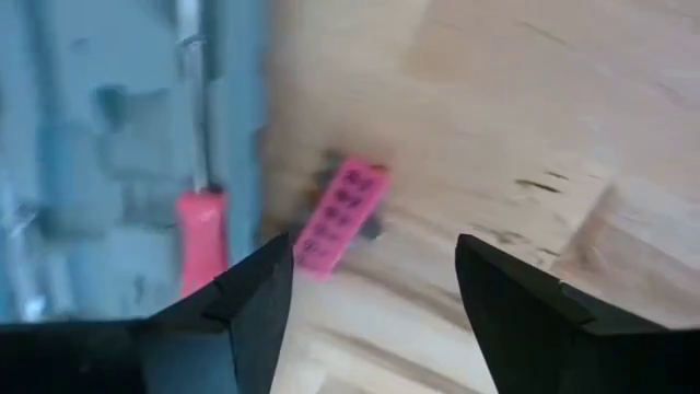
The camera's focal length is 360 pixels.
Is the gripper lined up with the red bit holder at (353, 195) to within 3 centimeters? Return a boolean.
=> True
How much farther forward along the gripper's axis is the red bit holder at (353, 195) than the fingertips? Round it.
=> Around 3 centimeters to go.
